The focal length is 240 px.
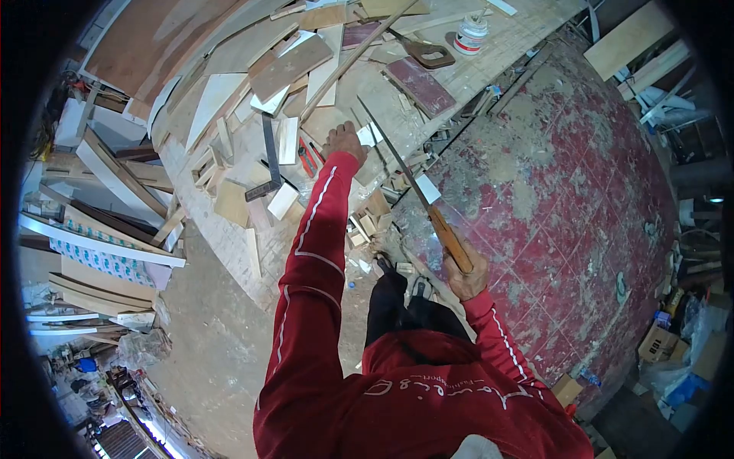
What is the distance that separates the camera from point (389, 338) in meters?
0.55

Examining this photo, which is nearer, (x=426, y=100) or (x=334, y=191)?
(x=334, y=191)

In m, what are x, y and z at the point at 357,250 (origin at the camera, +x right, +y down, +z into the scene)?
(-0.122, 0.071, 1.297)

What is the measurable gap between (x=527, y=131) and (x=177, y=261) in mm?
2766

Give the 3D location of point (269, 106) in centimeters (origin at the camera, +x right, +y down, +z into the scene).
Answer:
(-30.0, -35.5, 51.6)

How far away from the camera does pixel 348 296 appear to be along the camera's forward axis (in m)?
1.32

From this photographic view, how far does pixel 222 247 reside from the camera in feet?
1.97

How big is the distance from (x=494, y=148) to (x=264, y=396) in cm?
134.0

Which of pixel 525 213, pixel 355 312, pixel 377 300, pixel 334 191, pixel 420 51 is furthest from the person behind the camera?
pixel 355 312

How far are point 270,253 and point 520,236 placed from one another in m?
1.19

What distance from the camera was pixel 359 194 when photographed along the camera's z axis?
1.850 ft

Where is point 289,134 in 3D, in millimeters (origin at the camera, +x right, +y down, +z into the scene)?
(-234, -265, 536)

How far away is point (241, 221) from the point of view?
1.935ft

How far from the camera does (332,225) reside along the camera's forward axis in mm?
369

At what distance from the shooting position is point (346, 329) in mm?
1324

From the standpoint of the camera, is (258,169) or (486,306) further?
(258,169)

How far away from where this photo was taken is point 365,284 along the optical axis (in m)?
1.34

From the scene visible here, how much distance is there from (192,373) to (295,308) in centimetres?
242.1

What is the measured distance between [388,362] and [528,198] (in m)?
1.15

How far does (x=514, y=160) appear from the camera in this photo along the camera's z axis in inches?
43.40

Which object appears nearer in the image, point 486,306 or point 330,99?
point 486,306

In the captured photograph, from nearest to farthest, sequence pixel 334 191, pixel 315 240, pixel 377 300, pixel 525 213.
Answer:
pixel 315 240
pixel 334 191
pixel 377 300
pixel 525 213

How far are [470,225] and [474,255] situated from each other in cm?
83.6
